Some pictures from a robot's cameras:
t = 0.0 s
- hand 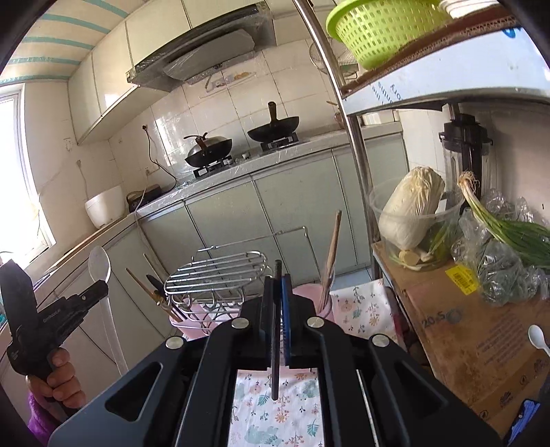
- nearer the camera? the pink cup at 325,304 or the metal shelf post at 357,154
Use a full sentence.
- Looking at the pink cup at 325,304 and the metal shelf post at 357,154, what sits nearer the lens is the pink cup.
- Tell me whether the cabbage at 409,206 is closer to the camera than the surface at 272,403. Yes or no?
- no
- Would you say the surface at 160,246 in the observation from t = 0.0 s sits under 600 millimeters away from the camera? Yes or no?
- no
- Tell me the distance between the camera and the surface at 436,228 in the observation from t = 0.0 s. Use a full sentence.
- The camera is separated from the surface at 436,228 in the observation from t = 0.0 s by 368 millimeters.
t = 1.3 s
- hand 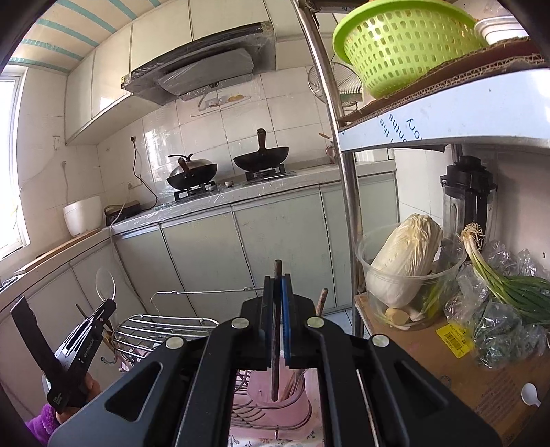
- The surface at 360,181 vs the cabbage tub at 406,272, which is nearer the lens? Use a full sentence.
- Looking at the surface at 360,181 and the cabbage tub at 406,272, what sits nearer the lens is the cabbage tub at 406,272.
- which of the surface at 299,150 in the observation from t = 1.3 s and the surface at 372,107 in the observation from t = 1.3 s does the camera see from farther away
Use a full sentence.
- Given the surface at 299,150 in the observation from t = 1.3 s and the surface at 372,107 in the observation from t = 1.3 s, the farther one from the lens is the surface at 299,150 in the observation from t = 1.3 s.
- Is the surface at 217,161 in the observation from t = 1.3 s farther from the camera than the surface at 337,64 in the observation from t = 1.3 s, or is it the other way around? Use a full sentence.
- Out of the surface at 217,161 in the observation from t = 1.3 s and the surface at 337,64 in the observation from t = 1.3 s, the one further from the camera is the surface at 217,161 in the observation from t = 1.3 s.
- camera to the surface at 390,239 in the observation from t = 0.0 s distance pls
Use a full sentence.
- The depth of the surface at 390,239 in the observation from t = 0.0 s is 406 millimeters.
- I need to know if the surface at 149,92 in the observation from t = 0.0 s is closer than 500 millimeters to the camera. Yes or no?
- no
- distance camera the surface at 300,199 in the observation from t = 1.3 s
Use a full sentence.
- The depth of the surface at 300,199 in the observation from t = 1.3 s is 911 millimeters.
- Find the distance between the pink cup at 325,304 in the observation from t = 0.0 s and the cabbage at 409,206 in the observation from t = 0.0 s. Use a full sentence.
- Between the pink cup at 325,304 in the observation from t = 0.0 s and the cabbage at 409,206 in the observation from t = 0.0 s, the distance is 287 millimeters.
